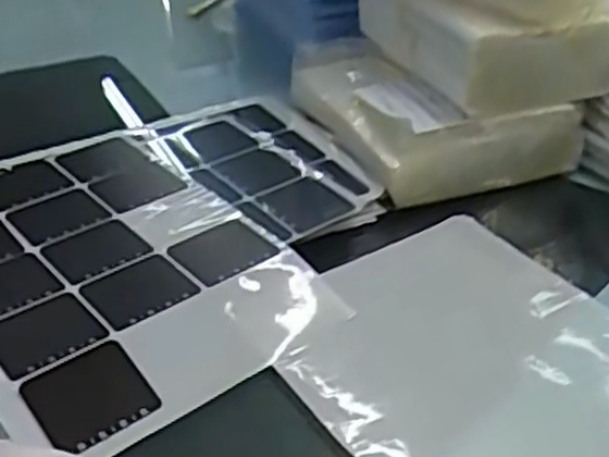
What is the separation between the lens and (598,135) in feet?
1.927

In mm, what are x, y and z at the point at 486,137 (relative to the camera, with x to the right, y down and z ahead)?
(127, -63, 550)

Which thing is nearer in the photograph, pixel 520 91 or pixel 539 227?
pixel 520 91

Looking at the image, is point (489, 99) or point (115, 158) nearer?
point (489, 99)

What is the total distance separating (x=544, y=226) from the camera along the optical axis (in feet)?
2.026

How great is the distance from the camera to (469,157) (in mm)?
552

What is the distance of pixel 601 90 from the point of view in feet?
1.868

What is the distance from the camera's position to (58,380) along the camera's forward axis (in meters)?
0.413

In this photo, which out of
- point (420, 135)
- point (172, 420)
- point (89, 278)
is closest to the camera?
point (172, 420)

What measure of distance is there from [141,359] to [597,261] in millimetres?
399

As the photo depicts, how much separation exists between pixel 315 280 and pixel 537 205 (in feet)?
0.713

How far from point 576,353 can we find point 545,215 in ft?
0.670

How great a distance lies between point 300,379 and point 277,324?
0.034 m

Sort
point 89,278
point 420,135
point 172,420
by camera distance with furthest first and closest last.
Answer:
1. point 420,135
2. point 89,278
3. point 172,420

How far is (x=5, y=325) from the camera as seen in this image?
434 millimetres

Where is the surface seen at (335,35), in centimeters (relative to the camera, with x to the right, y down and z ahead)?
(2.8, -17.2, 70.6)

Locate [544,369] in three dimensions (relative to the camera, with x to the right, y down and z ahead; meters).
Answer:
(0.128, 0.075, 0.419)

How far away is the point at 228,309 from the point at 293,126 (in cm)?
20.3

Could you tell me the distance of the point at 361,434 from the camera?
392mm

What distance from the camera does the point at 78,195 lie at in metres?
0.544

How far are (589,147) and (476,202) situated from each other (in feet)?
0.321

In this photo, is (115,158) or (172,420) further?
(115,158)

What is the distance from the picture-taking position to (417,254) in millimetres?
510
